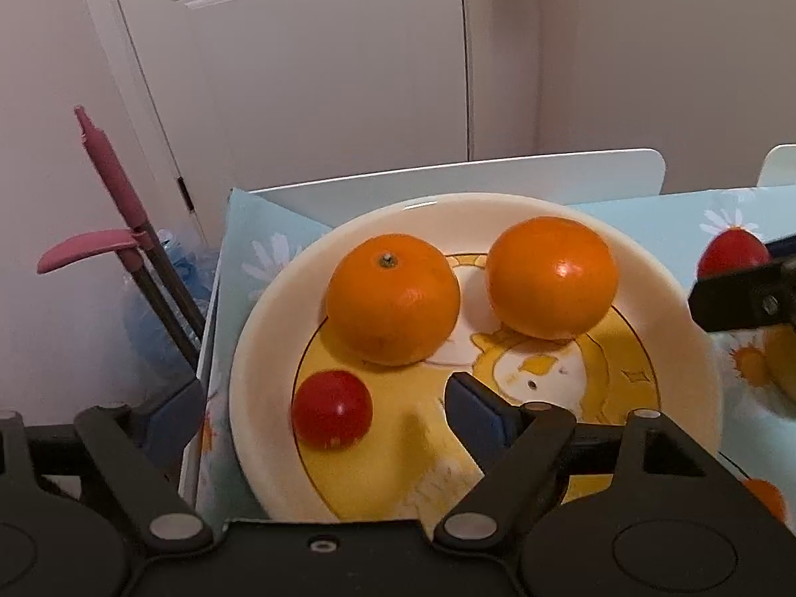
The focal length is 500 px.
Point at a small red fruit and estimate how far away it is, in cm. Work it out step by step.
Pixel: (332, 410)
Opposite edges: (291, 410), (372, 410)
Size in pixels = 372 - 291 = 81 px
Real size ≈ 3.1 cm
Distance from the camera = focal length · real size / size in pixels = 500 · 3.1 / 81 = 19.1 cm
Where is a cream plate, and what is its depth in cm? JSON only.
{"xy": [665, 342], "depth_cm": 18.4}
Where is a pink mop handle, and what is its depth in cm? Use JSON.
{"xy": [110, 168], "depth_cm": 36.6}
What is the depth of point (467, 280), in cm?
24.7
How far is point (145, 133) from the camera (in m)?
1.171
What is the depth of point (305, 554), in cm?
5.7
